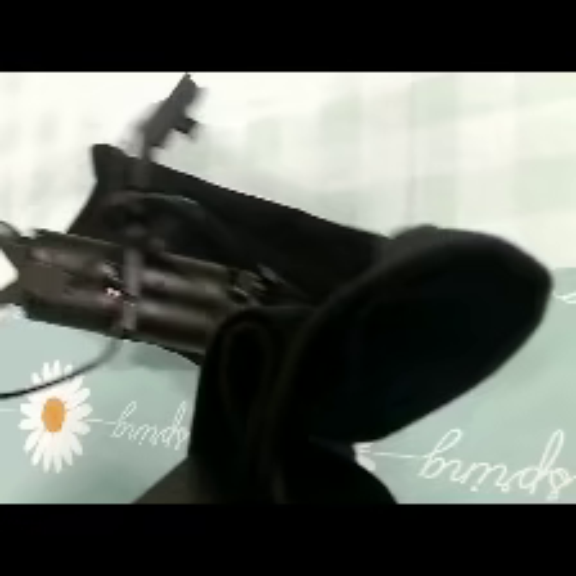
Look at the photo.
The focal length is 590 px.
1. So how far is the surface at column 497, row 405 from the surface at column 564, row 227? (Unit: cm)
approx. 12.8 centimetres
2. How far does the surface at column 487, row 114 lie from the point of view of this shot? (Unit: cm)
approx. 43.5 centimetres
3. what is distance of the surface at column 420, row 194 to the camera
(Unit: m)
approx. 0.455 metres
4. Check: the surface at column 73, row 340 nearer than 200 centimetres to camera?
yep
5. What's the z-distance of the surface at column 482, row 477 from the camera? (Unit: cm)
approx. 40.2 centimetres
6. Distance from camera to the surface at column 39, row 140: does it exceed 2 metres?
nope
